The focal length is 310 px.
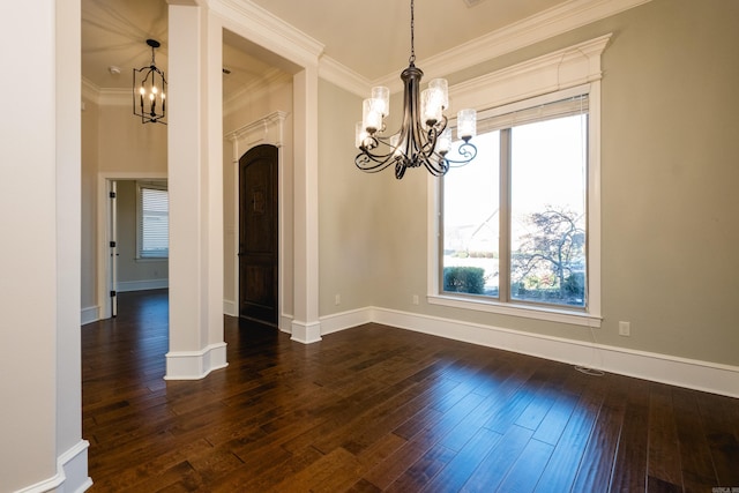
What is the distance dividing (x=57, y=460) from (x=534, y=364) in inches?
128

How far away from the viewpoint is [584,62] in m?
2.82

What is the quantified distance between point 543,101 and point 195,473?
3.90 m

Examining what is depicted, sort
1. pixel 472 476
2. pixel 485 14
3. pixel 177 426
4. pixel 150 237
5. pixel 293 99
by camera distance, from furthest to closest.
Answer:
pixel 150 237 > pixel 293 99 > pixel 485 14 > pixel 177 426 > pixel 472 476

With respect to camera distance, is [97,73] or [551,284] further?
[97,73]

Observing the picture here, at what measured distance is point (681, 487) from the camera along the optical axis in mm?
1436

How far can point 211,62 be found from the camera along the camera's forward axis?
2.71 metres

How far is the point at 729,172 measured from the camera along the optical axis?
2273mm

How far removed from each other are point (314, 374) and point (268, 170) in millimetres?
2819

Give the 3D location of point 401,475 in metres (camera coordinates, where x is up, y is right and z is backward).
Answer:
(-1.10, 0.15, -1.51)

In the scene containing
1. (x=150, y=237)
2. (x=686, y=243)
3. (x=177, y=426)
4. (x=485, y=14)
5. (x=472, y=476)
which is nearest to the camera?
(x=472, y=476)

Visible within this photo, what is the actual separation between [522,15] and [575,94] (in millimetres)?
933

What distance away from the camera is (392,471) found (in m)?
1.54

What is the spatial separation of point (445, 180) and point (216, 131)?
8.46 feet

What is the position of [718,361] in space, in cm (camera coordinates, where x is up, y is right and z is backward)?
(-85, 256, -230)

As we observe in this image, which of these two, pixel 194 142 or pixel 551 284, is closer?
pixel 194 142

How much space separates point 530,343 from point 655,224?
147 centimetres

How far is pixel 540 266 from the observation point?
3.21m

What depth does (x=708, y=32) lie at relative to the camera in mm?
2350

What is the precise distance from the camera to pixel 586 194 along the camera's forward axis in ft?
9.53

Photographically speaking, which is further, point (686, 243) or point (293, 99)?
point (293, 99)

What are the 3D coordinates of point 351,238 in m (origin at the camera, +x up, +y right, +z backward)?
(0.11, -0.24, -4.18)

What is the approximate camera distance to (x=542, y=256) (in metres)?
3.20
